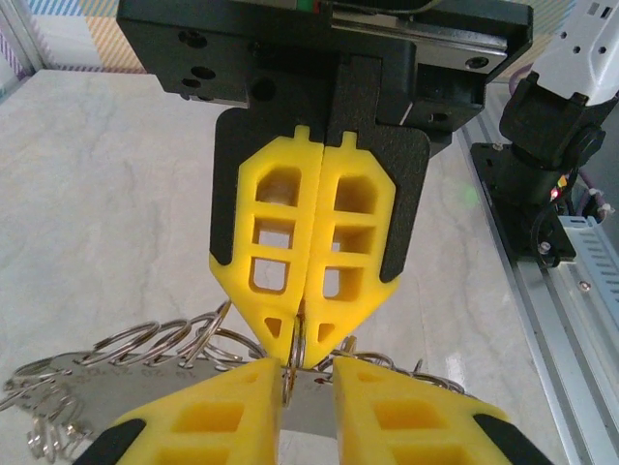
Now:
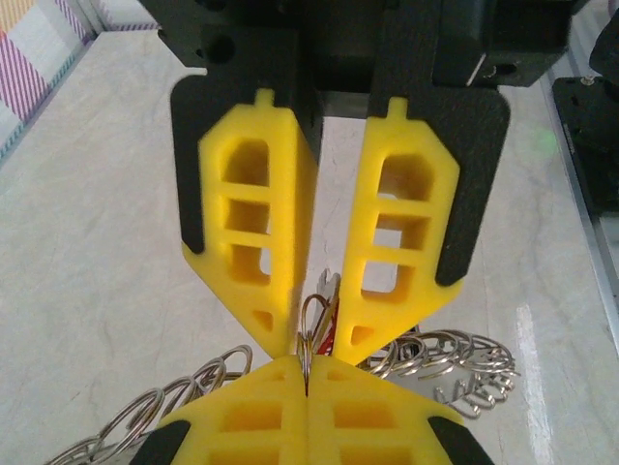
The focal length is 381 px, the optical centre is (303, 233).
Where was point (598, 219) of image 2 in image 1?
[516, 263]
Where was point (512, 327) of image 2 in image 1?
[449, 364]
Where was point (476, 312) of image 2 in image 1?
[415, 350]
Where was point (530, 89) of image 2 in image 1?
[453, 150]
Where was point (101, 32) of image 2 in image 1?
[39, 69]
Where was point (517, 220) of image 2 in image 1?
[448, 263]
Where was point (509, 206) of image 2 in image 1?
[440, 251]
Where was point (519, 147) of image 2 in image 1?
[446, 199]
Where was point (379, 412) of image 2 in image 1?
on the gripper
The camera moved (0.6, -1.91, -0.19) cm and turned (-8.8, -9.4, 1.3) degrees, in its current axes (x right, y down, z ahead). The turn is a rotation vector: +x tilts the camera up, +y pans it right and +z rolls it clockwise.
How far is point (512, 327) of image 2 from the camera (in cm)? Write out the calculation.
Match in image 1: (449, 364)
Lens distortion: small
With the camera's turn undone = (449, 364) rotated by (8.8, 9.4, -1.3) degrees = (521, 305)
Parallax in y = 305 - 327 = -22 px
Pixels from centre = 305 - 233 = 72 px
Depth = (focal length * move down - pixels from centre * move ahead) / parallax = (381 * (-1.91) - 72 * (-0.19)) / (-22) = (-727.71 - (-13.68)) / (-22) = -714.03 / (-22) = 32.5 cm
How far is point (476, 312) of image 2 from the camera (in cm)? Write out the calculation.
Match in image 1: (415, 350)
Lens distortion: small
With the camera's turn undone = (415, 350) rotated by (8.8, 9.4, -1.3) degrees = (484, 290)
Parallax in y = 290 - 312 = -22 px
Pixels from centre = 290 - 233 = 57 px
Depth = (focal length * move down - pixels from centre * move ahead) / parallax = (381 * (-1.91) - 57 * (-0.19)) / (-22) = (-727.71 - (-10.83)) / (-22) = -716.88 / (-22) = 32.6 cm
